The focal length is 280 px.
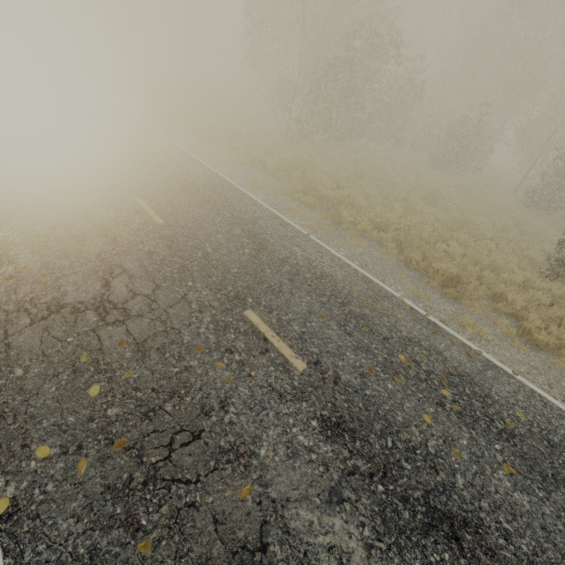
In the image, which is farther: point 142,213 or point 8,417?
point 142,213

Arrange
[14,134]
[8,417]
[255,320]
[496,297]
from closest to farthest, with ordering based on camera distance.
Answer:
[8,417], [255,320], [496,297], [14,134]

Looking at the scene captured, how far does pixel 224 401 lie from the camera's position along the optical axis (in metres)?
3.81

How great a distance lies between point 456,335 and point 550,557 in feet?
11.9

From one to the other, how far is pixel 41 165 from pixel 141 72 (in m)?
25.8

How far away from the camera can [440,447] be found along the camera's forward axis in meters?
3.94

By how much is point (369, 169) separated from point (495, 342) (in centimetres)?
1210

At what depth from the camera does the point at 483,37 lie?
18.9 meters

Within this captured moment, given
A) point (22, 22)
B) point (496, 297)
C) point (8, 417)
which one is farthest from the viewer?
point (22, 22)

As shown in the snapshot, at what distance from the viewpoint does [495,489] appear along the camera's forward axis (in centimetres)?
365

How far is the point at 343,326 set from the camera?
17.9 feet

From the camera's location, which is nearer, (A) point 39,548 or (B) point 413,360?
(A) point 39,548

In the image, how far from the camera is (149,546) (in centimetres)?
263

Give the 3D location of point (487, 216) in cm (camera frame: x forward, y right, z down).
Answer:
(1352, 983, -315)

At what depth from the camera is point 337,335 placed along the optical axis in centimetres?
521

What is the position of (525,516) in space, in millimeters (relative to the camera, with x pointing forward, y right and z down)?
(3471, 2988, 2880)

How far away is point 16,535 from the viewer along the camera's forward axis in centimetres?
255

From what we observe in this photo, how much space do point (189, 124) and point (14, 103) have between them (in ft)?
25.2

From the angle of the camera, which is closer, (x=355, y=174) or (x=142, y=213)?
(x=142, y=213)

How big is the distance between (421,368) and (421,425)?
1.17 m

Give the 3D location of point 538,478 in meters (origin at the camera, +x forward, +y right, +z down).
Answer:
(3.91, 3.55, 2.71)
